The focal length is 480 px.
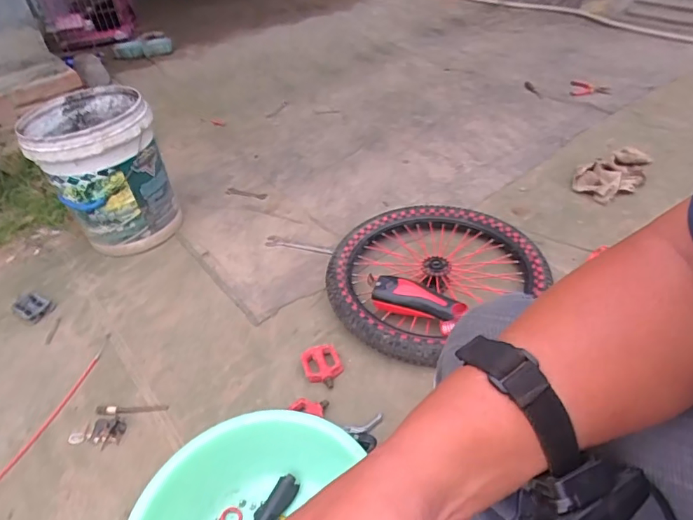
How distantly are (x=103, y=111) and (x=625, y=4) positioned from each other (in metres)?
1.802

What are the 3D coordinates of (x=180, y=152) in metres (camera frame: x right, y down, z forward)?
(-0.639, -0.414, 1.853)

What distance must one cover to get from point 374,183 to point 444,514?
127.7 centimetres

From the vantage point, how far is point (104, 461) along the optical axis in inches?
33.79

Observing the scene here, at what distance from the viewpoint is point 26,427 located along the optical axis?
3.017 ft

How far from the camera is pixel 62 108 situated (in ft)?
4.237

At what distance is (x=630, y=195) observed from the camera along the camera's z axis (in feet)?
3.965

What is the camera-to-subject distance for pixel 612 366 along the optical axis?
0.253 m

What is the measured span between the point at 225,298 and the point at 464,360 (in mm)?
945

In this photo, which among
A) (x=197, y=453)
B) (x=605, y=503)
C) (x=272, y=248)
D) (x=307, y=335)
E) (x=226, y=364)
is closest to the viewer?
(x=605, y=503)

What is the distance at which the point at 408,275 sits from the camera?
3.508 ft

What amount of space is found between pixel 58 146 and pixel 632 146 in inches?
57.54

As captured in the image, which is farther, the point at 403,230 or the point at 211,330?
the point at 403,230

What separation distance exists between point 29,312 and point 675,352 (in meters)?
1.310

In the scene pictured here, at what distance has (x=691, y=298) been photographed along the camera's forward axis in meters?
0.259

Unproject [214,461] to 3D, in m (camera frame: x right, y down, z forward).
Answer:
(-0.203, 0.308, 0.738)

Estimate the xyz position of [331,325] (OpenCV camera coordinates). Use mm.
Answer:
(-33, 149, 1096)

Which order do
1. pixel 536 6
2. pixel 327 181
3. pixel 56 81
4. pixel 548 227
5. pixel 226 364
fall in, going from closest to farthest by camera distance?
pixel 226 364 < pixel 548 227 < pixel 327 181 < pixel 56 81 < pixel 536 6

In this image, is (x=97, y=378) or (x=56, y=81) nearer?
(x=97, y=378)

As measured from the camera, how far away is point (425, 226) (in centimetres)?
124.1

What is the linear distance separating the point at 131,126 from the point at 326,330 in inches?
26.46

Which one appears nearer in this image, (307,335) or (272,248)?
(307,335)

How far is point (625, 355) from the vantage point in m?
0.252
